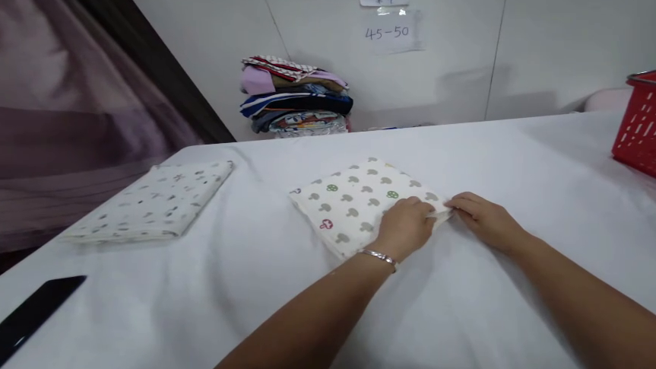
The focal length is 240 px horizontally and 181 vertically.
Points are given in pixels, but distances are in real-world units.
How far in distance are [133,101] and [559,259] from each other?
1.795 meters

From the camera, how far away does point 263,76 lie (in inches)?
35.84

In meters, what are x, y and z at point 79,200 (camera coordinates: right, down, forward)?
(-1.123, 0.076, 1.376)

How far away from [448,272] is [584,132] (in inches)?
27.55

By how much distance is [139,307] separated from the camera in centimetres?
49.5

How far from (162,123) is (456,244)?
1.696m

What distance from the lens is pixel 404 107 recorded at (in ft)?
4.096

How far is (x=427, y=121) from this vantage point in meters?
1.308

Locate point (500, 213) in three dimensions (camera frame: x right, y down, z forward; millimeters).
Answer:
(275, 64, 344)

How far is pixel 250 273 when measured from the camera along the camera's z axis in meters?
0.478

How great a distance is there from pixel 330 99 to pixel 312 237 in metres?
0.759

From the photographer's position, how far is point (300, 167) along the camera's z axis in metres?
0.672

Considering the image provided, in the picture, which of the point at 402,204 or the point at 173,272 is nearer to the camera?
the point at 402,204

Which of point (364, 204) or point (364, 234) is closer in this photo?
point (364, 234)

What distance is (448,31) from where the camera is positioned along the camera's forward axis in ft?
2.837

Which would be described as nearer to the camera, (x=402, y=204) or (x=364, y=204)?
(x=402, y=204)

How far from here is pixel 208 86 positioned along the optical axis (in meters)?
1.210

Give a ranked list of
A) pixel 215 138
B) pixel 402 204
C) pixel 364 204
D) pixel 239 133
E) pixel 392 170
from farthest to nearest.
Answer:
pixel 215 138 > pixel 239 133 > pixel 392 170 > pixel 364 204 > pixel 402 204

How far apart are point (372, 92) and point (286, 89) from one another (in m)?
0.507

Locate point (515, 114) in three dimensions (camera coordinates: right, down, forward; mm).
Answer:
(1112, -538, 1155)

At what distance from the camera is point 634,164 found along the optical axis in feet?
1.275

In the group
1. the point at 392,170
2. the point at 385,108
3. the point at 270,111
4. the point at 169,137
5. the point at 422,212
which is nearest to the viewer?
the point at 422,212

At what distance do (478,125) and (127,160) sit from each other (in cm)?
170.9
